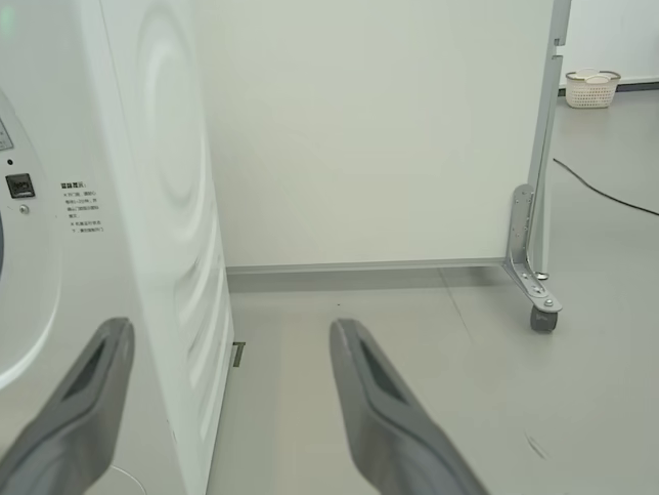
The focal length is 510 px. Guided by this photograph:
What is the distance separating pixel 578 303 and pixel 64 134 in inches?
39.14

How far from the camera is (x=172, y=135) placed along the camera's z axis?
585mm

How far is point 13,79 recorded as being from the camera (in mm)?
358

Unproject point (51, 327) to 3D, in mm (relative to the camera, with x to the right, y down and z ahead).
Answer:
(-266, 73, 441)

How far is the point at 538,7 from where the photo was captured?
103.5cm

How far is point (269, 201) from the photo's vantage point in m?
1.07

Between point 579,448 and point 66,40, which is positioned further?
point 579,448

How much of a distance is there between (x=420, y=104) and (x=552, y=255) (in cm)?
50.7

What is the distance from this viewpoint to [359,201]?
1.09m

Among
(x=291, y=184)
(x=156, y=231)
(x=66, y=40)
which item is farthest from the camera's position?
(x=291, y=184)

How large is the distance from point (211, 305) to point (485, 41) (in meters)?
0.69

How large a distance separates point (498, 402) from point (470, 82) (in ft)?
1.91

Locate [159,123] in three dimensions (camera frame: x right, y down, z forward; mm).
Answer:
(-180, -133, 535)

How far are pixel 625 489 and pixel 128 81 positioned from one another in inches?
27.93

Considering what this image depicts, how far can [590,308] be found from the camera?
1.06 meters

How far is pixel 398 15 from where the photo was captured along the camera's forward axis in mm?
997

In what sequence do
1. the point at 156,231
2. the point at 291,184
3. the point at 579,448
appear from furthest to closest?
the point at 291,184 → the point at 579,448 → the point at 156,231

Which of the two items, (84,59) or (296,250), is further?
(296,250)

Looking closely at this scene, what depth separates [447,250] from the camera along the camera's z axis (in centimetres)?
115.7

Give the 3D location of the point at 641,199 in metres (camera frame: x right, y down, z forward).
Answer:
(0.838, -0.120, 1.630)

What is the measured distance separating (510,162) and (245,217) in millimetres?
525

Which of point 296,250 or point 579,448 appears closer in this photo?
point 579,448

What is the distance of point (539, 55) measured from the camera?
1.06m
